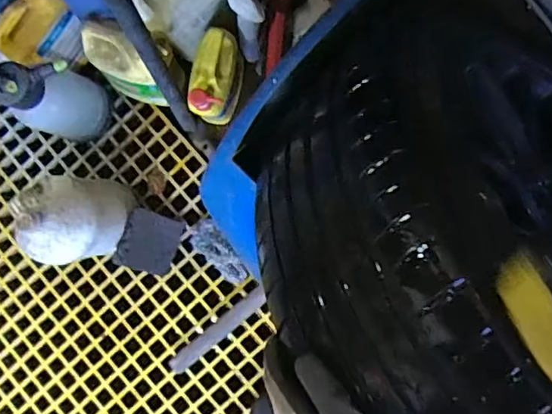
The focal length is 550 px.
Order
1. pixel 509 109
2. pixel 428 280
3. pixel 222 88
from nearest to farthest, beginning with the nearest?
pixel 428 280, pixel 509 109, pixel 222 88

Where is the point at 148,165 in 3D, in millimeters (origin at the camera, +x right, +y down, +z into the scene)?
(-263, -87, 1122)

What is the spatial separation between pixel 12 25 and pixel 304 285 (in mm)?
731

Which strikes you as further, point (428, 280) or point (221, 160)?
point (221, 160)

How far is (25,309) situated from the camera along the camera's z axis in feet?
1.10

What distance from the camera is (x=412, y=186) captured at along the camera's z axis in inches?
17.07

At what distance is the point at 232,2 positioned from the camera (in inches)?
34.05

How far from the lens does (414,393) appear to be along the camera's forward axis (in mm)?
430

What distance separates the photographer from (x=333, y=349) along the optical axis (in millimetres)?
474

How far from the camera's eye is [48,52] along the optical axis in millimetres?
1000

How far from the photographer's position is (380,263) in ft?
1.43

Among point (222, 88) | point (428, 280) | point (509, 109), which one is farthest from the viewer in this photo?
point (222, 88)

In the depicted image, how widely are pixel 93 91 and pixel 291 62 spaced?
24.29 inches

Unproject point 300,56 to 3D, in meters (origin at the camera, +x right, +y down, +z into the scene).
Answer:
(0.026, -0.165, 0.591)

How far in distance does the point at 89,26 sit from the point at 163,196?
36.6 cm

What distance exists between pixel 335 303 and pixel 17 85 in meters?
0.65

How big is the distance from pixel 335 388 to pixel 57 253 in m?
0.59

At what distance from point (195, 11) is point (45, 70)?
26.1 cm

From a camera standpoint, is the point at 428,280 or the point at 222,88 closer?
the point at 428,280

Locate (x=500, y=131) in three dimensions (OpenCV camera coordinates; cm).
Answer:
(24.1, -8.3, 59.5)

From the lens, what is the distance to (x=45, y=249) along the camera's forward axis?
90.0 centimetres

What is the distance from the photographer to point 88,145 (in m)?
1.15
